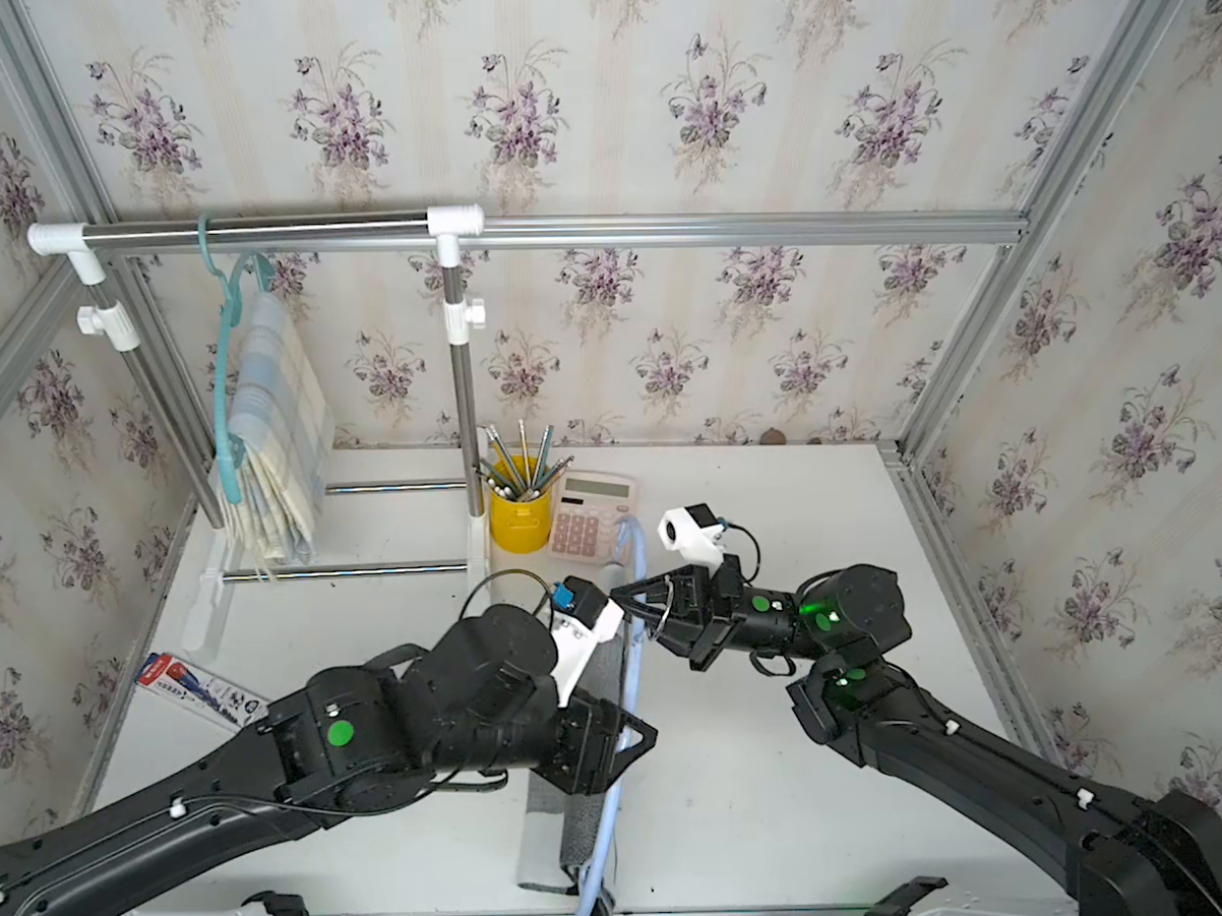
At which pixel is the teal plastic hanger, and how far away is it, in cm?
(234, 448), 77.5 cm
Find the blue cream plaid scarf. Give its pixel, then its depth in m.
(282, 438), 0.849 m
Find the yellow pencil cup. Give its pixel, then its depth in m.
(515, 527), 1.035 m
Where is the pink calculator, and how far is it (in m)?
(587, 506), 1.125 m
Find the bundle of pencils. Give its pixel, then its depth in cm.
(522, 473), 107.0 cm
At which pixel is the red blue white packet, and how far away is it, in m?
(174, 679), 0.947 m
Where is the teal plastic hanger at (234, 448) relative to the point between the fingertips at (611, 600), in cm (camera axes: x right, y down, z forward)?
-38.0, -14.3, 13.6
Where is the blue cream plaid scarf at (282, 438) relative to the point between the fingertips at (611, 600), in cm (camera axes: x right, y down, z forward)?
-35.5, -16.1, 21.0
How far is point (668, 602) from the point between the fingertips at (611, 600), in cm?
6.3
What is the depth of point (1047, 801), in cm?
47.3
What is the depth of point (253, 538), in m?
0.908
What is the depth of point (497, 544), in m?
1.095
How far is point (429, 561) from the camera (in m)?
1.056
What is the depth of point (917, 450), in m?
1.255
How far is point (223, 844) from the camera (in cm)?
41.2
